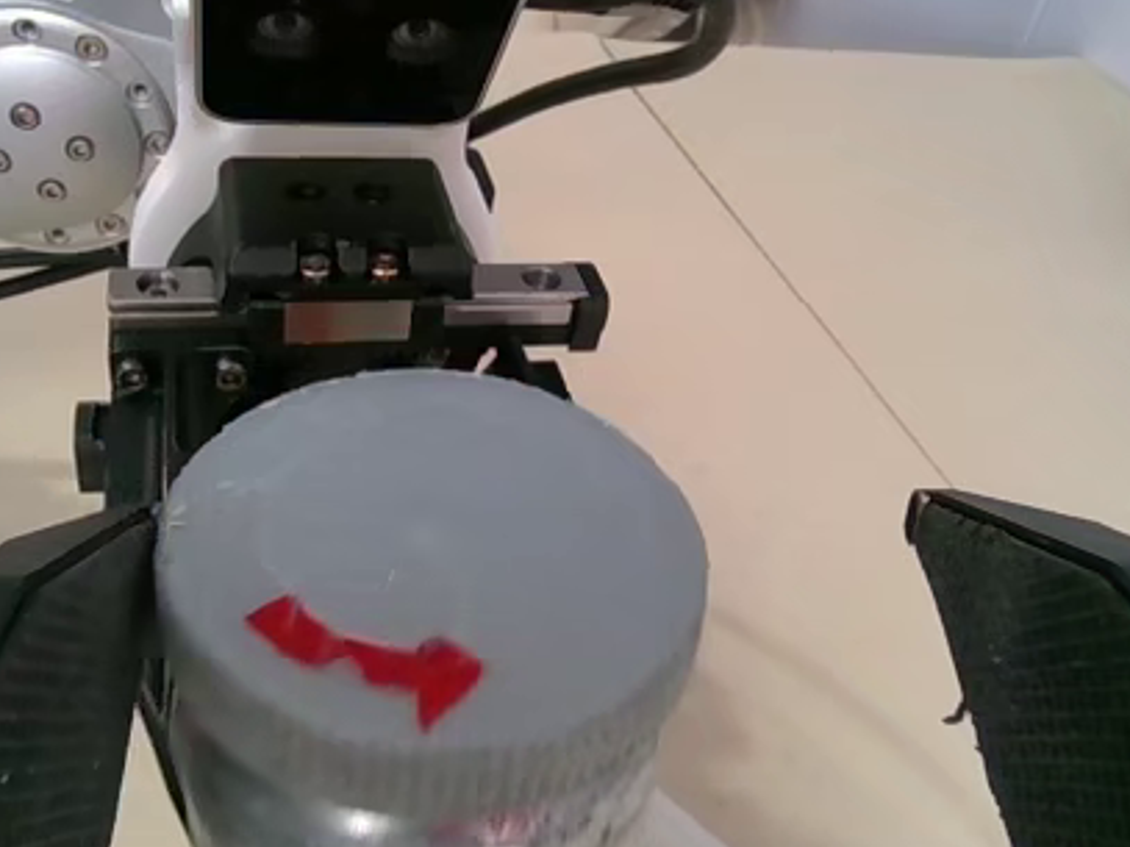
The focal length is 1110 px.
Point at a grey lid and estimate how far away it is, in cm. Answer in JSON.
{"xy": [417, 506], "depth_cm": 10.0}
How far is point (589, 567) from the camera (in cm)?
9.6
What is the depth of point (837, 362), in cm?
47.6
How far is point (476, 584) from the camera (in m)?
0.093
